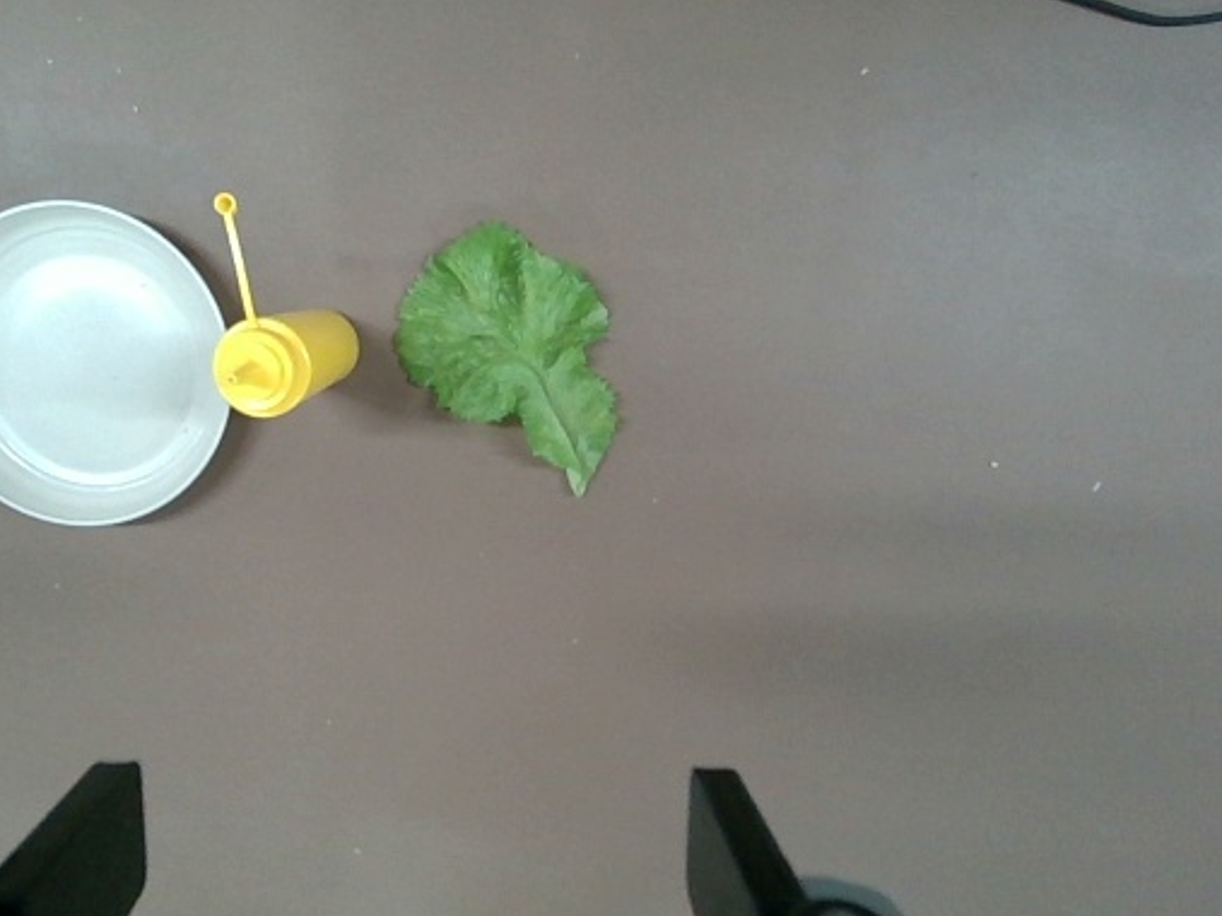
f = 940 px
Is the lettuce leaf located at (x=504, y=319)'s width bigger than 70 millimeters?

Yes

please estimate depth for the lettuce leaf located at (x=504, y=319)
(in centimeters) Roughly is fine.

About 56 centimeters from the camera.

